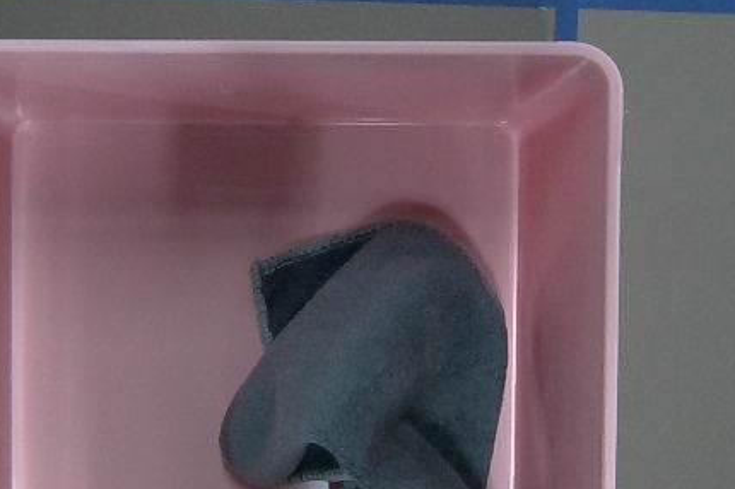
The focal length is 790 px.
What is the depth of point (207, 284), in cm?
35.1
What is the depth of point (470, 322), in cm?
32.3
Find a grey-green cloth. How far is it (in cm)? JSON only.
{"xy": [371, 394], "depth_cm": 28.4}
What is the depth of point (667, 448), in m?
0.35
